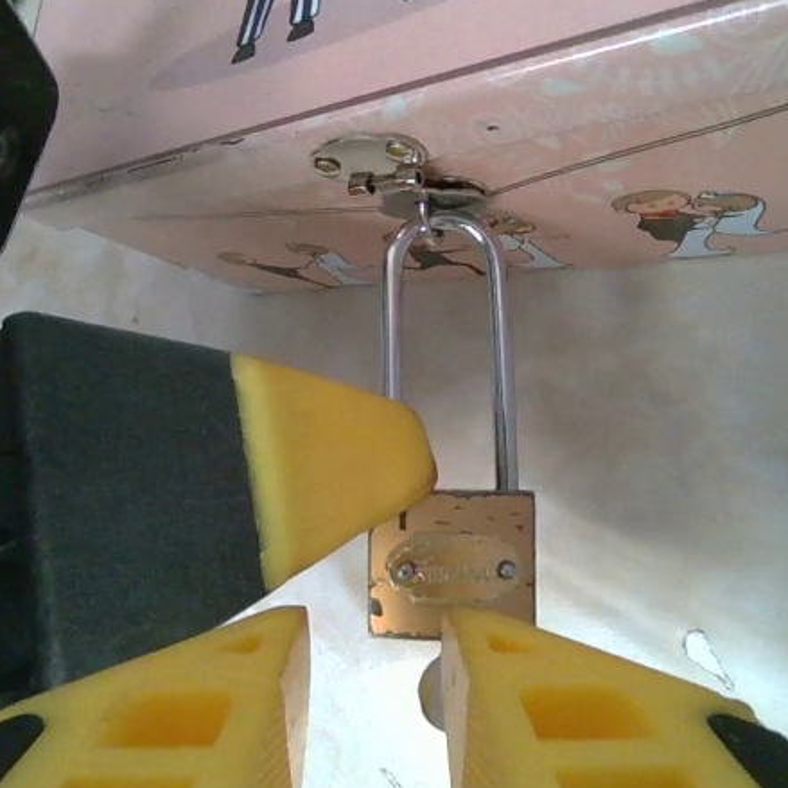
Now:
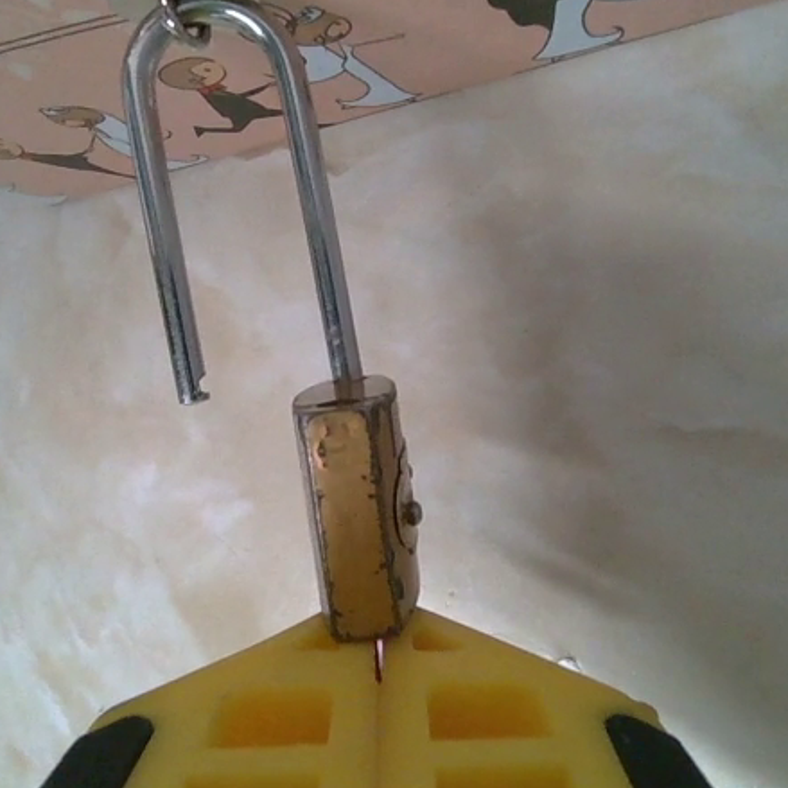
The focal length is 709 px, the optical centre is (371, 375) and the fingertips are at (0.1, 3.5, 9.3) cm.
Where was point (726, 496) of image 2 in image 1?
out of view
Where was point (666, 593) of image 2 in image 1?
[787, 577]
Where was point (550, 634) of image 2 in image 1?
[683, 611]
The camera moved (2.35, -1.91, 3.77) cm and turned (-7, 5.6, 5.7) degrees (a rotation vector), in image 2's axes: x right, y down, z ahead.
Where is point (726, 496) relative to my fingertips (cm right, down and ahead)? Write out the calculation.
Same point in image 1: out of view, so can't triangulate
Estimated depth: about 10.5 cm
Right of the camera = (x - centre x) * depth / focal length = (726 - 371) * 10.5 / 709 = 5.3 cm
Down from the camera = (y - centre y) * depth / focal length = (496 - 375) * 10.5 / 709 = 1.8 cm
From the fingertips = (right, down, depth) - fingertips = (5.3, 1.8, 10.5) - (0.1, 3.5, 9.3) = (5.2, -1.7, 1.2) cm
Between the fingers? no
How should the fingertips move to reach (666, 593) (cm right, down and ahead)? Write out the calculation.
Same point in image 1: (787, 577)
Lens distortion: small
With the camera's turn undone = (787, 577) rotated by (7, -5.6, -5.7) degrees = (703, 443)
Shift in y = 443 - 593 = -150 px
Pixels from centre = 443 - 375 = 68 px
Depth = (focal length * move down - pixels from centre * move ahead) / shift = (709 * (-1.91) - 68 * 3.77) / (-150) = (-1354.19 - 256.36) / (-150) = -1610.55 / (-150) = 10.7 cm
Right of the camera = (x - centre x) * depth / focal length = (666 - 371) * 10.7 / 709 = 4.5 cm
Down from the camera = (y - centre y) * depth / focal length = (593 - 375) * 10.7 / 709 = 3.3 cm
From the fingertips = (right, down, depth) - fingertips = (4.5, 3.3, 10.7) - (0.1, 3.5, 9.3) = (4.4, -0.2, 1.4) cm
Between the fingers? maybe
